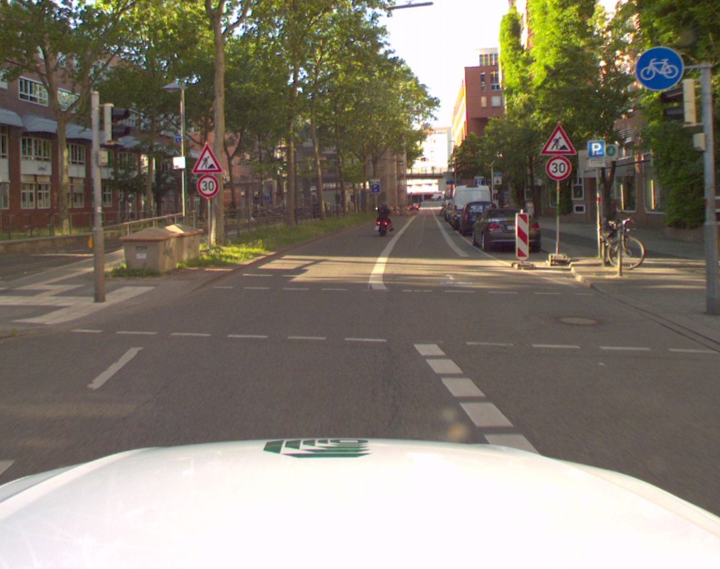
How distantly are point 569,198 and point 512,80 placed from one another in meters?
22.4

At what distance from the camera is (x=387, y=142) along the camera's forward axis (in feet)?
239

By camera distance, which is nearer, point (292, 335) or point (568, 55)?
point (292, 335)

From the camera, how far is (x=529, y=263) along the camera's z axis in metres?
15.5

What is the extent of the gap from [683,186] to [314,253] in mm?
12778

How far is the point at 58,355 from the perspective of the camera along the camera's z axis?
648cm

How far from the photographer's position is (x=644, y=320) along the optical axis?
873cm

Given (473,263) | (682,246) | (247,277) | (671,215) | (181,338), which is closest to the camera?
(181,338)

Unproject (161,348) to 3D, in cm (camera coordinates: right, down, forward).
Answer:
(-217, 67, 685)

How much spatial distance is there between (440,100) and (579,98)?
50687 mm

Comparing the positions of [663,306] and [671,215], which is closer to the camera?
[663,306]

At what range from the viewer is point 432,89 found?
66100mm

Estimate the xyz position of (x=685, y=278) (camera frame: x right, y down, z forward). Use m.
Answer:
(5.94, -0.17, 12.43)

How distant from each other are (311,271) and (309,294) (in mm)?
3762

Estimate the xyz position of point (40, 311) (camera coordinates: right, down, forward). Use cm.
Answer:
(-463, 38, 893)

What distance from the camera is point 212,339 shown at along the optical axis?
289 inches

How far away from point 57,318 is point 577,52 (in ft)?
85.6

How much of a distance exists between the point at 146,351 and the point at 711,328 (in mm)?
6614

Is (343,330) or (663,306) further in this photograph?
(663,306)

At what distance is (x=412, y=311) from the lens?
365 inches

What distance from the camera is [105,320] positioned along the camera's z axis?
8.50 meters

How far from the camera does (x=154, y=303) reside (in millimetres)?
9684

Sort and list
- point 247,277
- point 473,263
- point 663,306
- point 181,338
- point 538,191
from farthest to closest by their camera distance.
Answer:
point 538,191, point 473,263, point 247,277, point 663,306, point 181,338
